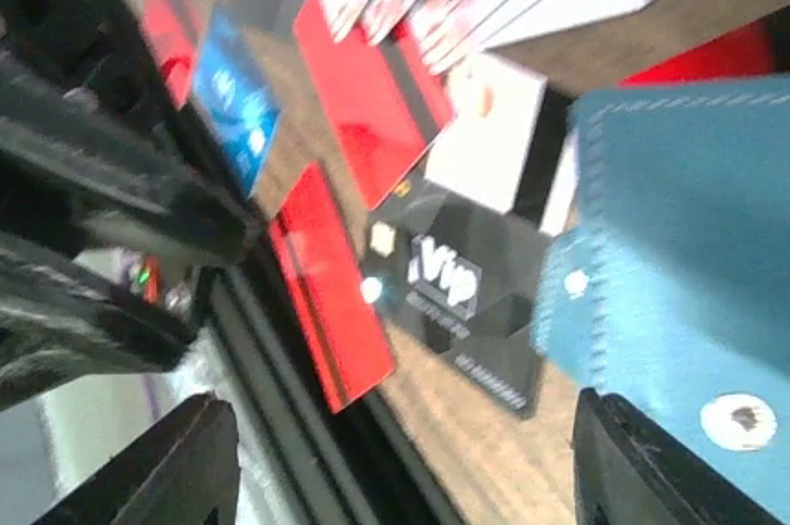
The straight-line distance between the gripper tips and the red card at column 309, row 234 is 198 millimeters.
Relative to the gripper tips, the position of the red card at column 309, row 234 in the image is higher.
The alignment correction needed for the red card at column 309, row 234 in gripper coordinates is 38 millimeters to the left and 71 millimeters down.
